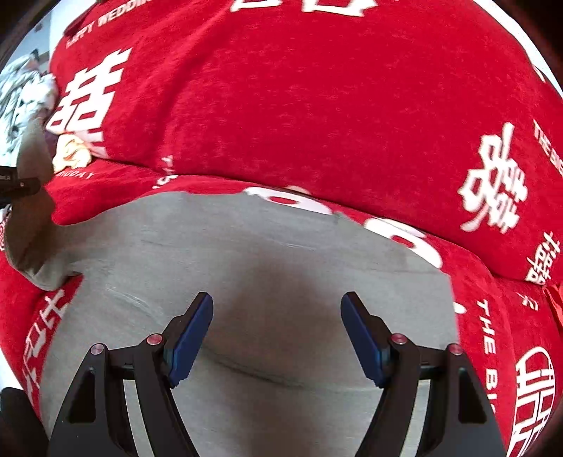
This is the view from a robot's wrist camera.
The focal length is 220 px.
Along the camera's viewing axis, pixel (312, 174) is 30.0 cm out.
The depth at pixel (315, 414) is 12.4 cm.
Going straight from the red bedcover at (317, 105) to pixel (309, 162) covers 8.2 cm.
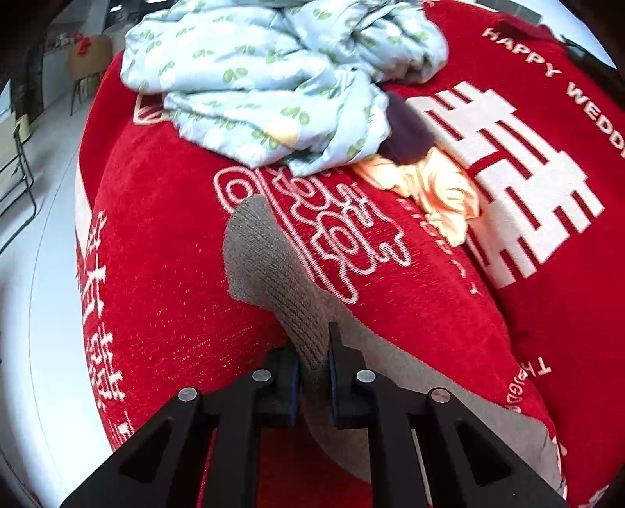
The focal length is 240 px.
Along the camera's viewing axis, the pale blue leaf-print garment at (274, 78) is 24.3 cm out.
The depth at pixel (152, 92) is 23.7 cm.
Going straight from pixel (494, 199) to the pale blue leaf-print garment at (274, 78) covers 35.9 cm.
